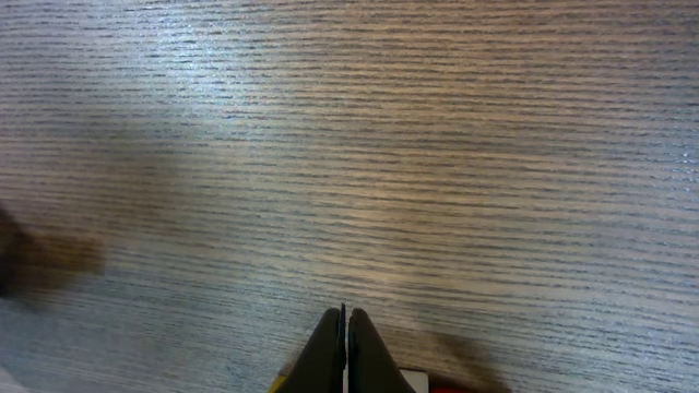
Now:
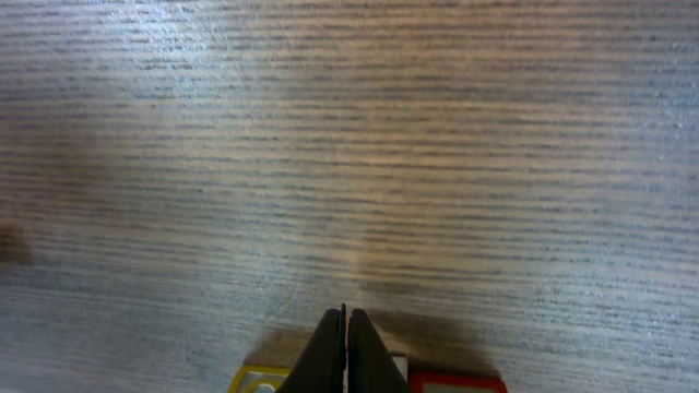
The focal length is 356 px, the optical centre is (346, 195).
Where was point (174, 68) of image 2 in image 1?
[249, 118]
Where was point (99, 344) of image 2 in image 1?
[149, 351]
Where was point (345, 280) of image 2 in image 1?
[376, 298]
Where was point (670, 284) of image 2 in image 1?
[660, 312]
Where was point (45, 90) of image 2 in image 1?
[143, 130]
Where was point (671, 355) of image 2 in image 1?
[668, 379]
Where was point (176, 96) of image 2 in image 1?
[248, 139]
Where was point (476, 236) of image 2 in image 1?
[491, 263]
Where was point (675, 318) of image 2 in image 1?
[668, 343]
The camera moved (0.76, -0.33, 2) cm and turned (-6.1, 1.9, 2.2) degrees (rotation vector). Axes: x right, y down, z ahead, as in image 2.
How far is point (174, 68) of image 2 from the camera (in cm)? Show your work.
Same point in image 1: (249, 118)
Lens distortion: small
Corrected for the turn = (249, 118) rotated by (6.1, -1.9, -2.2) degrees = (229, 80)
Disparity in x = 229 - 174 = 55 px
Pixels from centre = 229 - 346 = -117 px
Depth = (focal length · move right - pixels from centre · move ahead) / disparity = (356 · 0.76 - (-117) · 2) / 55 = (270.56 - (-234)) / 55 = 504.56 / 55 = 9.2 cm
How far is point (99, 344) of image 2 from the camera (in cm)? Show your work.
Same point in image 1: (149, 351)
Lens distortion: small
Corrected for the turn = (149, 351) rotated by (6.1, -1.9, -2.2) degrees = (147, 317)
Disparity in x = 147 - 99 = 48 px
Pixels from centre = 147 - 346 = -199 px
Depth = (focal length · move right - pixels from centre · move ahead) / disparity = (356 · 0.76 - (-199) · 2) / 48 = (270.56 - (-398)) / 48 = 668.56 / 48 = 13.9 cm
